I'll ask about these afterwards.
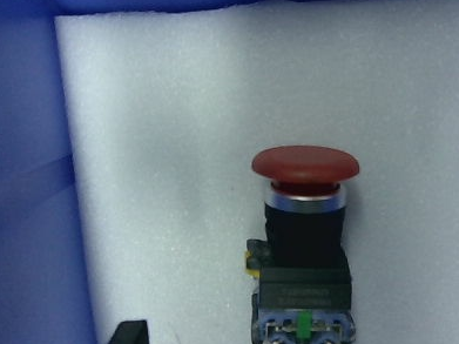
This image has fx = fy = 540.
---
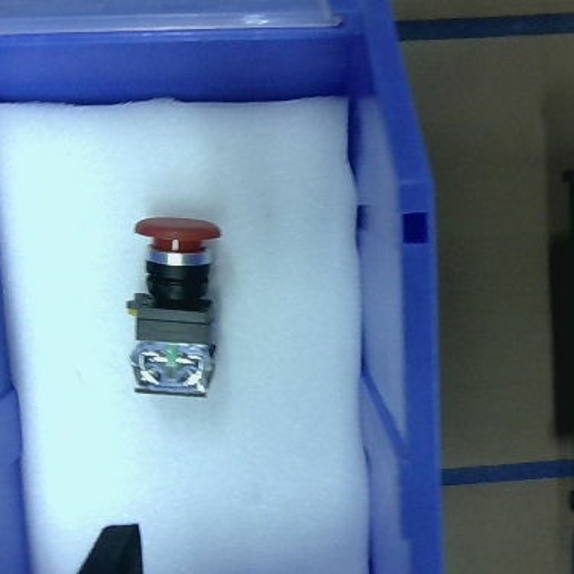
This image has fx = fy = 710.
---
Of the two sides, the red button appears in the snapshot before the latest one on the right.
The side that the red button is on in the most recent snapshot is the left.
